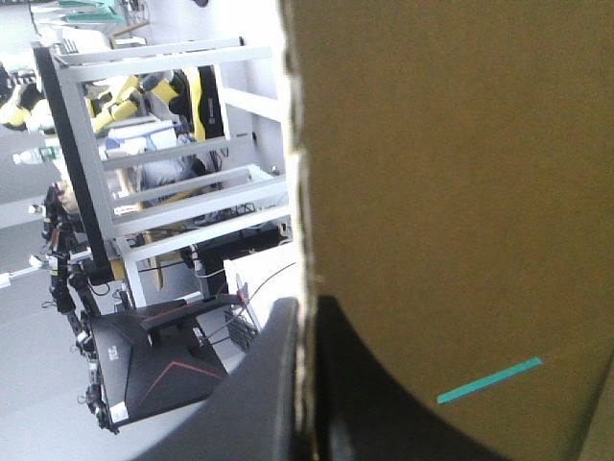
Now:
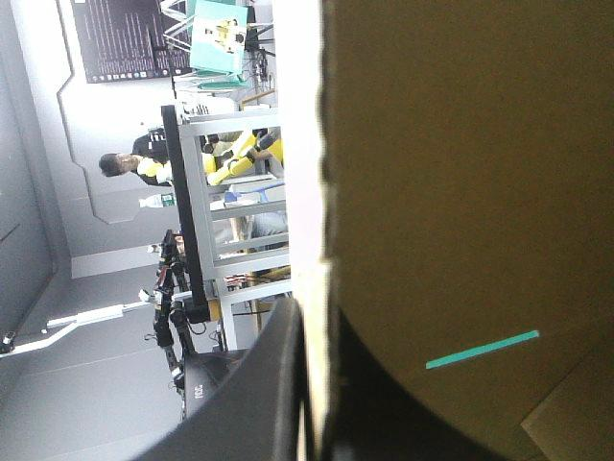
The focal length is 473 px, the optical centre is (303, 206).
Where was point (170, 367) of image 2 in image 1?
[74, 331]
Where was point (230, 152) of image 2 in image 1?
[108, 94]
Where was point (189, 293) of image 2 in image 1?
[85, 254]
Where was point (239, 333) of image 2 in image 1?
[144, 290]
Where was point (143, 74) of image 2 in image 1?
out of view
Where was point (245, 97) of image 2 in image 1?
[115, 29]
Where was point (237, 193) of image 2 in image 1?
[119, 139]
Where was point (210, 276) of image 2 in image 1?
[110, 235]
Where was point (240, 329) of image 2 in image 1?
[144, 286]
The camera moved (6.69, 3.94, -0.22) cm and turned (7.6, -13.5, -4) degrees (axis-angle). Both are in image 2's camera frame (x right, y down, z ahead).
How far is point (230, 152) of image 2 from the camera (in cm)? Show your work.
Same point in image 1: (108, 94)
Lens distortion: small
With the camera's turn undone = (108, 94) rotated by (-7.6, 13.5, 4) degrees = (237, 155)
Shift in x = 237 - 230 = 7 px, too small to triangulate
Depth by eye ≈ 359.4 cm
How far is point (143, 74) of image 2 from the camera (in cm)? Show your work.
Same point in image 1: out of view, so can't triangulate
Depth by eye ≈ 468.4 cm
